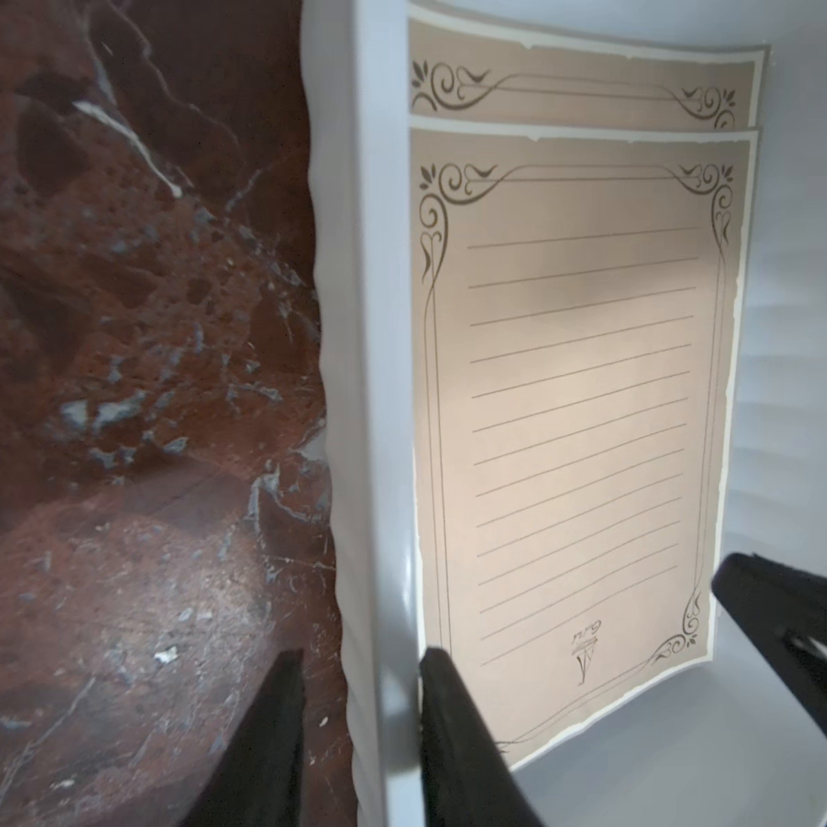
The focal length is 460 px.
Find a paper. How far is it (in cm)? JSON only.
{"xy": [579, 231], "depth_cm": 17.2}
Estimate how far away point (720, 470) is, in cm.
23.8
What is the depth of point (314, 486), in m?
0.15
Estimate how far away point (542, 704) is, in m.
0.21
